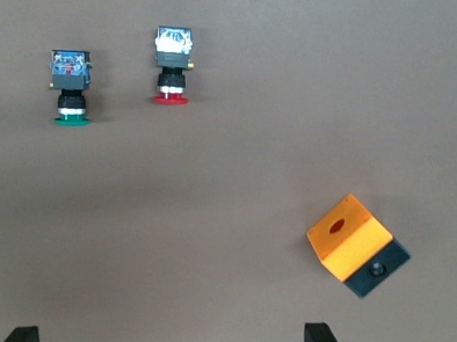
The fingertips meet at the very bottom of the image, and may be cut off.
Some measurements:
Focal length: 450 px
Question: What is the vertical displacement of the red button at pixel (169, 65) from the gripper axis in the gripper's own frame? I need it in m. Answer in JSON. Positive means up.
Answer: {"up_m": 0.130}

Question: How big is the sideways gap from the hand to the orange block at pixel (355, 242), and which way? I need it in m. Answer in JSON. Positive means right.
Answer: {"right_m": 0.170}

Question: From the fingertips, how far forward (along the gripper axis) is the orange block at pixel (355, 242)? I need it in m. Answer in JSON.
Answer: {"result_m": 0.289}

